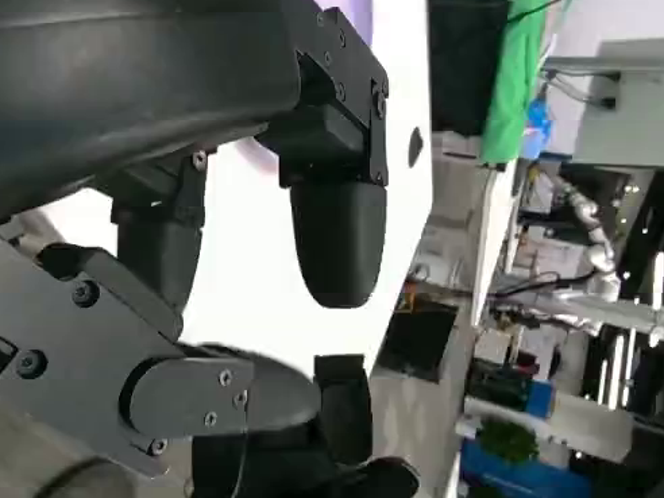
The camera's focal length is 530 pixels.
Operator: Of point <634, 11> and point <204, 288>, which is a longer way from the camera?
Robot: Point <634, 11>.
Operator: How far would I have to move to get from point <634, 11> to point <204, 288> in a straight line?
Robot: 209cm.
Operator: depth from camera for point <554, 174>
Robot: 243cm.
Operator: Is point <2, 477> more distant from the camera than 50cm? Reply YES or NO.
Robot: YES.
Operator: Could you work out the distance between point <273, 239> and point <2, 477>?
Robot: 98cm.
Operator: Camera-to-point <441, 338> range?
Robot: 277cm.
Operator: Point <629, 89> vs point <273, 239>: how much deeper into the scene is the first?
Robot: 99cm.
Operator: How far is point <441, 338> away from point <629, 89>?
Robot: 164cm.
